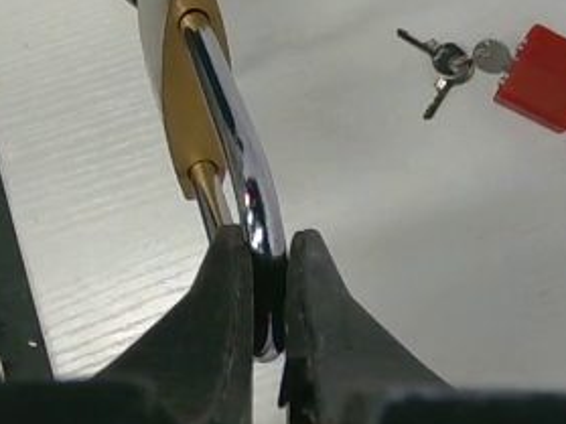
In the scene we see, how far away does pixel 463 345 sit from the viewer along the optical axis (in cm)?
31.6

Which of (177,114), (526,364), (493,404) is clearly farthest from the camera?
(526,364)

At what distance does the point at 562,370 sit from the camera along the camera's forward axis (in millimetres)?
313

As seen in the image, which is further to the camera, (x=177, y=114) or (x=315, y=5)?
(x=315, y=5)

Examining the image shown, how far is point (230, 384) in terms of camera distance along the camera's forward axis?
8.1 cm

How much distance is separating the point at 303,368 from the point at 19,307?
0.923ft

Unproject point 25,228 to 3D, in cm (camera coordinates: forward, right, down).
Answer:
(33.2, -10.7, 0.6)

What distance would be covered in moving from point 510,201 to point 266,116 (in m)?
0.105

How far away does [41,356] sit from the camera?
13.30 inches

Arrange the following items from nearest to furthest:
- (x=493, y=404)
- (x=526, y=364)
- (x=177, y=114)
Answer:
1. (x=493, y=404)
2. (x=177, y=114)
3. (x=526, y=364)

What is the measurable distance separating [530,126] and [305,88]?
0.307 feet

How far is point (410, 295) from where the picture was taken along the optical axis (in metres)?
0.319

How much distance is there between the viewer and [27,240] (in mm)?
331

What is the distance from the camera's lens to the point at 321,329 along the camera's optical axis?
0.096 meters

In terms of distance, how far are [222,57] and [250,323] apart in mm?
81

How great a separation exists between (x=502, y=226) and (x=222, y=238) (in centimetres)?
20.7

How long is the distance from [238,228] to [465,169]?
20.0 cm

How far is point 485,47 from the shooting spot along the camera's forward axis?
320 millimetres

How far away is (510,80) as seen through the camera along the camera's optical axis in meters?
0.308

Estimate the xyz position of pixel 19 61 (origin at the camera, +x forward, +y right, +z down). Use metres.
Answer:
(0.338, -0.114, -0.065)

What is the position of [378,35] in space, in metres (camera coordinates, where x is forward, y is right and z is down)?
(0.330, 0.040, -0.074)

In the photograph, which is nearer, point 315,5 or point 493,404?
point 493,404

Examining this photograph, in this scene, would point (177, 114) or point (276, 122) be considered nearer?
point (177, 114)
